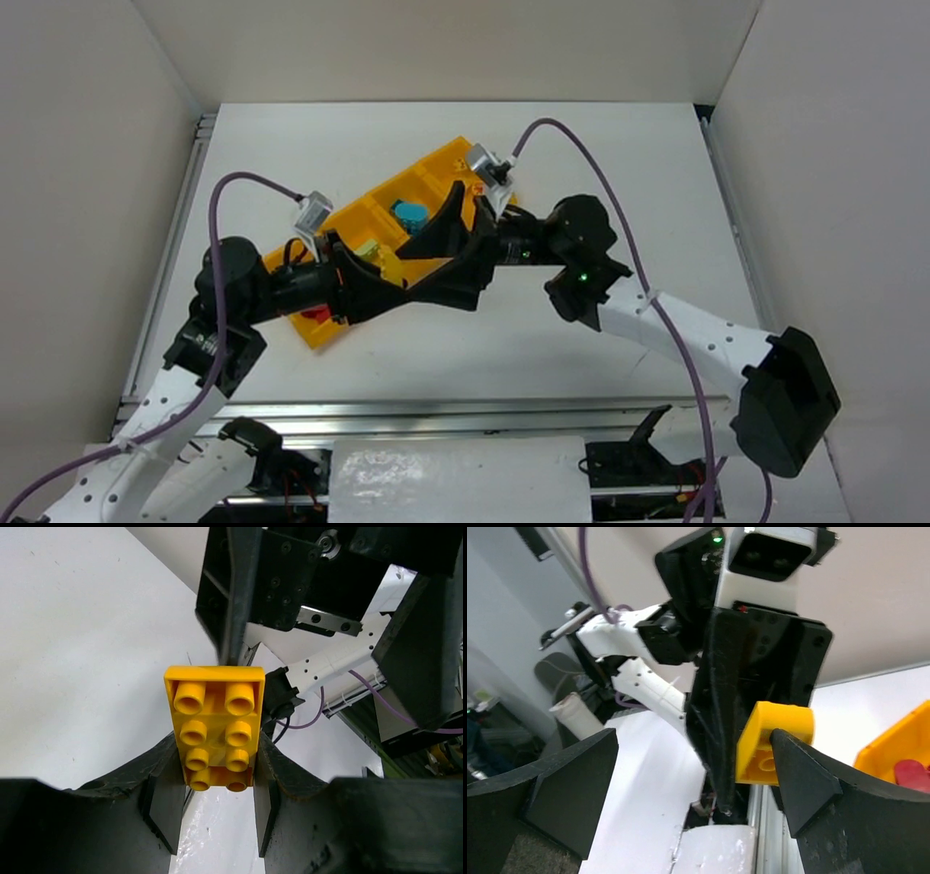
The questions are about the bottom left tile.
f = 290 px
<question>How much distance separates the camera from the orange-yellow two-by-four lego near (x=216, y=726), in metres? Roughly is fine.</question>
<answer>About 0.10 metres.</answer>
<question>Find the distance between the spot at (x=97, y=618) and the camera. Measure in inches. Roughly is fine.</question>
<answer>It's roughly 20 inches from the lens.</answer>
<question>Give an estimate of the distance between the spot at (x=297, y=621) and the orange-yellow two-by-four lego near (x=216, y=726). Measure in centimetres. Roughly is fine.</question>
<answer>I'd say 11 centimetres.</answer>
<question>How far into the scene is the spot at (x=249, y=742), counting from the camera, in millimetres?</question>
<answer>About 109 millimetres from the camera.</answer>
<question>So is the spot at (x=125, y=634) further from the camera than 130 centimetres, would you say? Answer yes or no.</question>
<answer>No</answer>
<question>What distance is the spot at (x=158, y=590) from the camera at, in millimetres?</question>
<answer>Depth: 667 millimetres.</answer>
